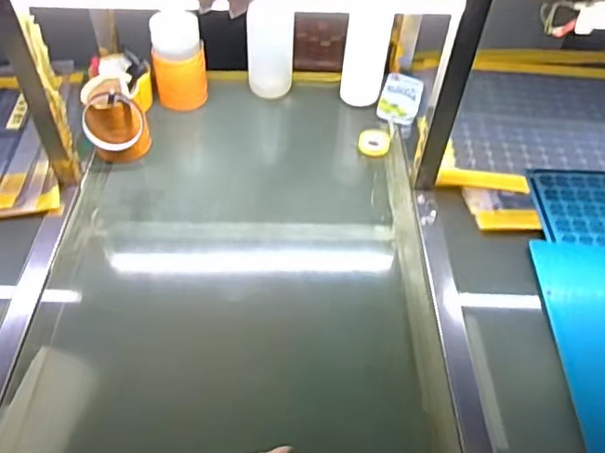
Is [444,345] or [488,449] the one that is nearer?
[488,449]

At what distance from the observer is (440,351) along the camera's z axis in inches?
24.20

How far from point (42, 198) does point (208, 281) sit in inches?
10.31

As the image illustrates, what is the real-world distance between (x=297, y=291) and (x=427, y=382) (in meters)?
0.177

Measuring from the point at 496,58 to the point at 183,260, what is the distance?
0.701 m

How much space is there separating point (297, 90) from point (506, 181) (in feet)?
1.178

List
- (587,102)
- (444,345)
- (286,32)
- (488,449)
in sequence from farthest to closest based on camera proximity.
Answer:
(587,102), (286,32), (444,345), (488,449)

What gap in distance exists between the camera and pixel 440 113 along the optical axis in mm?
684

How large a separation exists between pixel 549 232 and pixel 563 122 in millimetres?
244

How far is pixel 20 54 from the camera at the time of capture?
588 mm

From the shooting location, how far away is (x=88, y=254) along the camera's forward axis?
665mm

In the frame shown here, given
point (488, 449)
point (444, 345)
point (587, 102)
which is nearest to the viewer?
point (488, 449)

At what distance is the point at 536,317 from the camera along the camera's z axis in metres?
0.658

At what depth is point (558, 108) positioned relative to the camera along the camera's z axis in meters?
0.910

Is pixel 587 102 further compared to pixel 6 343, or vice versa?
pixel 587 102

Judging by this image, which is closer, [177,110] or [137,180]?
[137,180]

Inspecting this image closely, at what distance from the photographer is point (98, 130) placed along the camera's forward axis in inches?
28.53

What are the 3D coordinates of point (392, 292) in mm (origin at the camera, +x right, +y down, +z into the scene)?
(108, 80, 663)

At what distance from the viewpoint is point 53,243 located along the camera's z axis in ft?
2.191

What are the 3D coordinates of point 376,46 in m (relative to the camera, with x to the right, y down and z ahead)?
(0.112, -0.274, 0.838)

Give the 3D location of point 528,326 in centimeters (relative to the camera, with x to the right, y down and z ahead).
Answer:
(26.0, 11.6, 64.9)

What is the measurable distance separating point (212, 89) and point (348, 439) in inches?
23.34

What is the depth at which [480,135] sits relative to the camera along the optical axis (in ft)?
2.806
